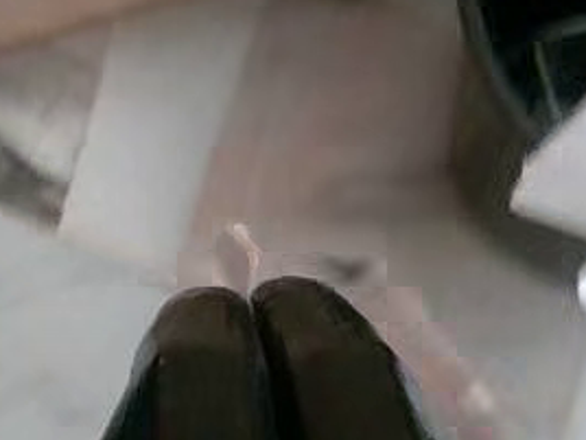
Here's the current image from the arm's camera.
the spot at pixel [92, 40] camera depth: 808 millimeters
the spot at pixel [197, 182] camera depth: 764 millimeters
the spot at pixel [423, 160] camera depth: 767 millimeters
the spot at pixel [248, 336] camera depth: 77 millimeters
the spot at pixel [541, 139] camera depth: 447 millimeters
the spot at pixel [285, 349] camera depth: 77 millimeters
